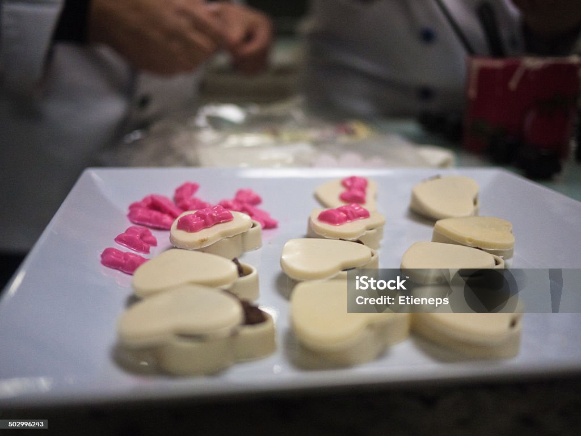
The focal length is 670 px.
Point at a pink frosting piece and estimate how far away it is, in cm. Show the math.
Position in the image: (251, 213)
Endpoints: (222, 200), (277, 225)
Size in pixels = √((277 − 222)² + (225 − 200)²) = 60 px
True size ≈ 3.0 cm
Depth = focal length × true size ÷ size in pixels = 670 × 3.0 ÷ 60 = 33.5 cm
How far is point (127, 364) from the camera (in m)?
0.232
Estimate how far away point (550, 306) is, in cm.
27.1
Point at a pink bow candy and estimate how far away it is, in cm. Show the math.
Position in the image: (203, 218)
Endpoints: (177, 225), (231, 212)
Size in pixels = √((231 − 177)² + (225 − 212)²) = 56 px
True size ≈ 2.5 cm
Depth = focal length × true size ÷ size in pixels = 670 × 2.5 ÷ 56 = 29.9 cm
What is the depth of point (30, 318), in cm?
24.0
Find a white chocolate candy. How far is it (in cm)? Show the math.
Position in the image: (193, 331)
Endpoints: (117, 329), (273, 335)
Size in pixels = √((273 − 117)² + (335 − 329)²) = 156 px
True size ≈ 5.4 cm
Depth = focal length × true size ÷ size in pixels = 670 × 5.4 ÷ 156 = 23.2 cm
